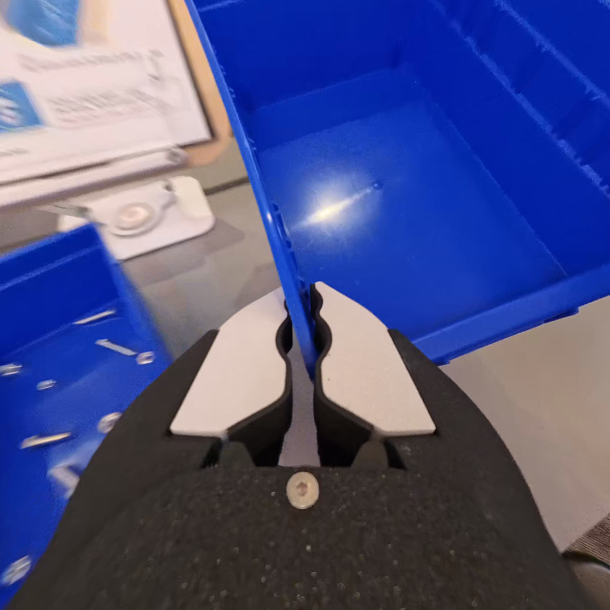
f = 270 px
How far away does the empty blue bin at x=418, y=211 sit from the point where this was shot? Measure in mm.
Relative to the camera, the empty blue bin at x=418, y=211 sits at a depth of 221 millimeters.
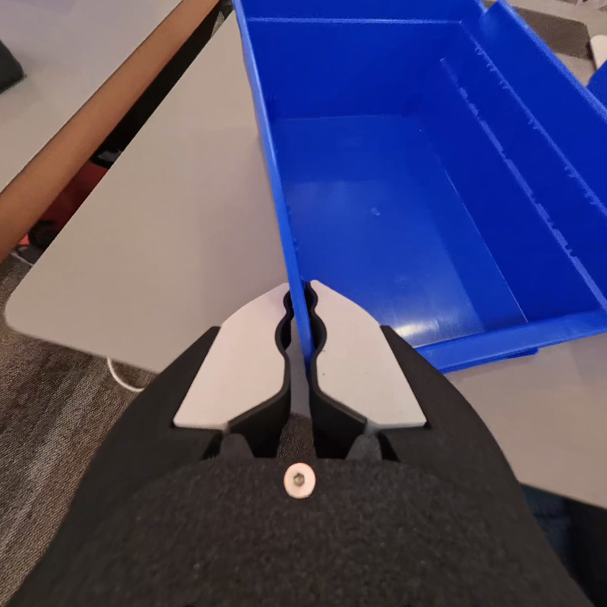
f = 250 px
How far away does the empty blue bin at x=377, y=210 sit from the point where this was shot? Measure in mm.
Relative to the camera, the empty blue bin at x=377, y=210 sits at a depth of 242 millimeters.
